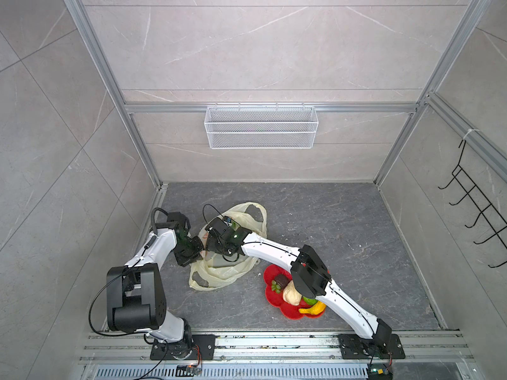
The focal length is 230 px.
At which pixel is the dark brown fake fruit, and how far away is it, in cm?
(282, 279), 84.0 cm
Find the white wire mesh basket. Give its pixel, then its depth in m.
(224, 130), 0.952 m
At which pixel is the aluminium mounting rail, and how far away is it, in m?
(99, 346), 0.765 m
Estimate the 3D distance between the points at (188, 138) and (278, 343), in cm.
90.5
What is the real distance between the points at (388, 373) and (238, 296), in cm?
53.3
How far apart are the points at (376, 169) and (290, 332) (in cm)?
90.9
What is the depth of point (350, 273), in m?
0.918
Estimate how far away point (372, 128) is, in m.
1.024
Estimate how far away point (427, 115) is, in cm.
92.2
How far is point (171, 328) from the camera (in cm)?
59.7
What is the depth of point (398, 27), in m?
0.749
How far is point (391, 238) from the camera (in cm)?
102.2
